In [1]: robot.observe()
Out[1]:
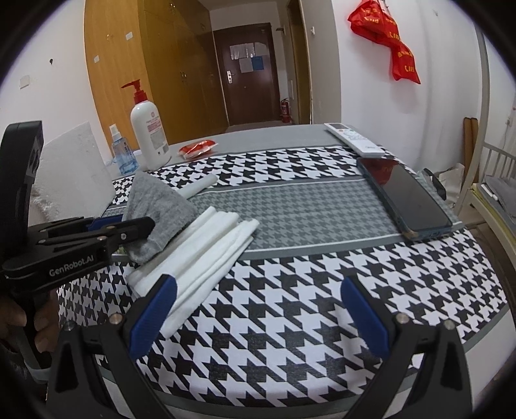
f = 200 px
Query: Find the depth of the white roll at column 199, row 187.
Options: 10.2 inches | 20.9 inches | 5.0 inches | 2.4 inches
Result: 10.2 inches
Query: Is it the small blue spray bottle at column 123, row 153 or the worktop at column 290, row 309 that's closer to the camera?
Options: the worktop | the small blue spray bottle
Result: the worktop
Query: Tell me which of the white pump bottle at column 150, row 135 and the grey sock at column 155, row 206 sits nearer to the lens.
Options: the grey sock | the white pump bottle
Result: the grey sock
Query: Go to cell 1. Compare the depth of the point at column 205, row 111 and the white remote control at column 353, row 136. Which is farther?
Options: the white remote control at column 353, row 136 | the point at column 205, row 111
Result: the point at column 205, row 111
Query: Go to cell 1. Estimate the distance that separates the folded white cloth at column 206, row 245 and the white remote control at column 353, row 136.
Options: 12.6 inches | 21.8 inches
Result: 12.6 inches
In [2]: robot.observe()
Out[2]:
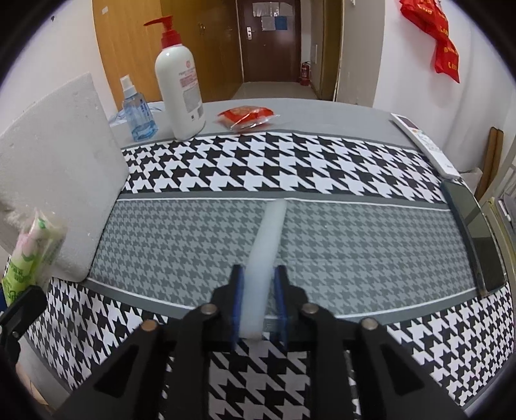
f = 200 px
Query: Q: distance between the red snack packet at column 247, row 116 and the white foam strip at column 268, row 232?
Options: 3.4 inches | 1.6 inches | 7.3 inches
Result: 7.3 inches
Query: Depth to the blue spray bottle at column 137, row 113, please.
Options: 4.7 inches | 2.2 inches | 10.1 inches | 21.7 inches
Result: 10.1 inches
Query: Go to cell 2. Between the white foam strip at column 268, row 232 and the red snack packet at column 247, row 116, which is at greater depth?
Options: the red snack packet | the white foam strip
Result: the red snack packet
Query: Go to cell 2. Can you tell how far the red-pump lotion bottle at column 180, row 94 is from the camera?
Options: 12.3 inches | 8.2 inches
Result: 8.2 inches
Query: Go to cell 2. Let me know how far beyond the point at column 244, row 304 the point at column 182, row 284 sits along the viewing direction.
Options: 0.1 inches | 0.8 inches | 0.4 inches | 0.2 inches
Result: 0.8 inches
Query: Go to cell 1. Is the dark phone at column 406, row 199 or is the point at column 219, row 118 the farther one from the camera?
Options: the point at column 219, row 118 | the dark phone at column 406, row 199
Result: the point at column 219, row 118
